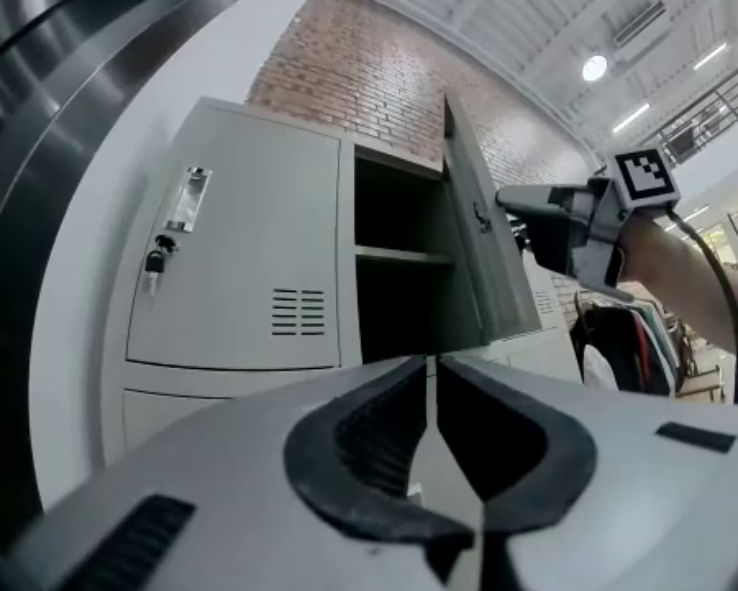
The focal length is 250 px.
Query: Estimate the true distance between the spot at pixel 604,61 and the spot at pixel 348,217. Answer in inches. Answer in a sentence.
Result: The real-world distance between the spot at pixel 604,61 and the spot at pixel 348,217 is approximately 207.5 inches.
Query: How do the spot at pixel 604,61 and the spot at pixel 310,210 compare, which is closer to the camera? Answer in a sentence.
Result: Of the spot at pixel 310,210 and the spot at pixel 604,61, the one nearer the lens is the spot at pixel 310,210.
Query: Along the viewing direction, how far away is the spot at pixel 530,210 in inches? Answer in a sentence.
Result: Measured from the camera, the spot at pixel 530,210 is 8.3 inches away.
Query: I'm checking: the spot at pixel 509,192 further than 4.6 inches from the camera? Return a boolean.
Result: True
